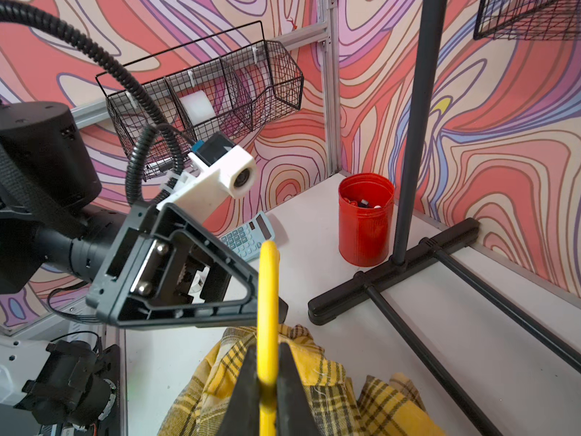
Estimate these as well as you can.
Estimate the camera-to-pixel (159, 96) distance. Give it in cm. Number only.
49.0
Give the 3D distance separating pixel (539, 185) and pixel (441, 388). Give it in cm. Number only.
35.1
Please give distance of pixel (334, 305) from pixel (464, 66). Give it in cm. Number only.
46.4
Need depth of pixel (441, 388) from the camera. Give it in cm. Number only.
37.1
